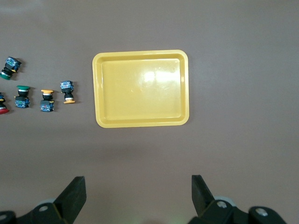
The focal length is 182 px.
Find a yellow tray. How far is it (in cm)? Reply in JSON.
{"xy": [140, 89], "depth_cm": 66.1}
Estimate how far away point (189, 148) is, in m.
0.678
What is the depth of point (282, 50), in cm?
63.8
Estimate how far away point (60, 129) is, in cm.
68.2
